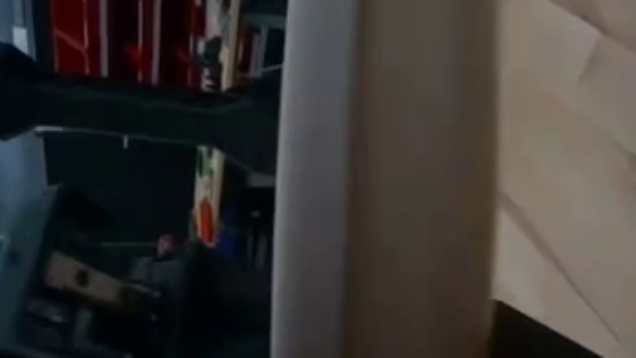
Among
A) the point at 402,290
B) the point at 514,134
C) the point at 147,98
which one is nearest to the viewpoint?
the point at 402,290

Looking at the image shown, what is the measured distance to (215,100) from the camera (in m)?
0.523

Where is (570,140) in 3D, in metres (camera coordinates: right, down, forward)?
(0.157, -0.024, 0.360)

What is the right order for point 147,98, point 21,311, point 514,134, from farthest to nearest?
point 147,98 → point 514,134 → point 21,311

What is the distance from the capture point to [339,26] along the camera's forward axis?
7.4cm

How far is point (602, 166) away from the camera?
0.333 m

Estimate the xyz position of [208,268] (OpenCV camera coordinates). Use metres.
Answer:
(-0.047, 0.039, 0.260)

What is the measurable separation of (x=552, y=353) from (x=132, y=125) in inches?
18.82

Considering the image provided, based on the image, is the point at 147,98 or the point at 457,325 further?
the point at 147,98

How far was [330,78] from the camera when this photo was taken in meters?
0.075

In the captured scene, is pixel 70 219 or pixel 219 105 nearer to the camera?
pixel 70 219

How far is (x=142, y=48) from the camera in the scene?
366.2 cm

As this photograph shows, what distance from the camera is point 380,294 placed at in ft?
0.239

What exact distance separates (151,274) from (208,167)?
9.110 ft

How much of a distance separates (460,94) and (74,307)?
0.200 meters

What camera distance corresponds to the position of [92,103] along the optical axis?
0.503m

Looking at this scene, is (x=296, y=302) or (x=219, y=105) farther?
(x=219, y=105)

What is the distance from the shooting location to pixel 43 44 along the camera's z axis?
11.954 feet

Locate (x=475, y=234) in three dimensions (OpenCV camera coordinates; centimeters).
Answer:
(2.0, 0.7, 7.5)

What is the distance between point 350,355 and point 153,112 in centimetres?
46.2

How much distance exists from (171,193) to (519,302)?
363.1 cm

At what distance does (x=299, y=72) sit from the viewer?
77 millimetres
